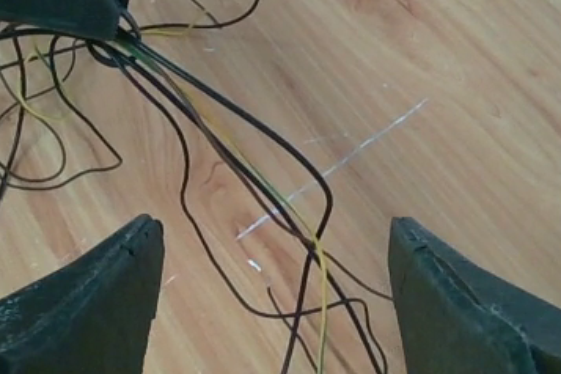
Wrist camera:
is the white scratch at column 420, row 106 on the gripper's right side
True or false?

true

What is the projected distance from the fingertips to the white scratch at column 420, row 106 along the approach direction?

~214 mm

